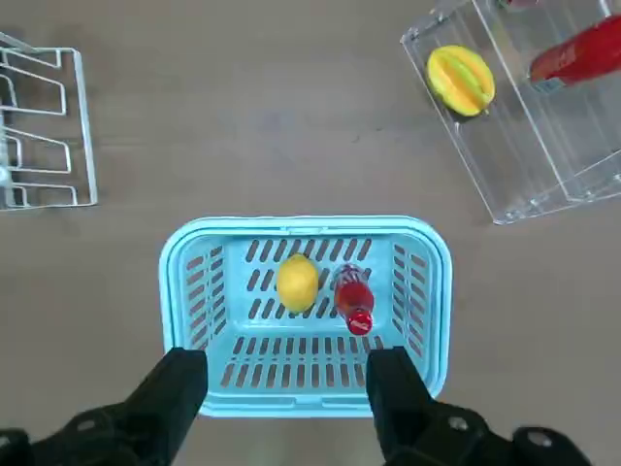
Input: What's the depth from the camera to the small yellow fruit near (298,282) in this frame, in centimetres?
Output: 53.8 centimetres.
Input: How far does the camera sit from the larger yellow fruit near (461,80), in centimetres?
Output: 48.8 centimetres.
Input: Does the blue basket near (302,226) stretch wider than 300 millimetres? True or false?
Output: False.
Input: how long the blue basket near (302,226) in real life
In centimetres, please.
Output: 32.4 centimetres.
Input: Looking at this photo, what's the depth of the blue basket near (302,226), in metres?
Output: 0.405 metres.
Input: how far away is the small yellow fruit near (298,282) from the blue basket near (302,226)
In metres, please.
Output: 0.153 metres.
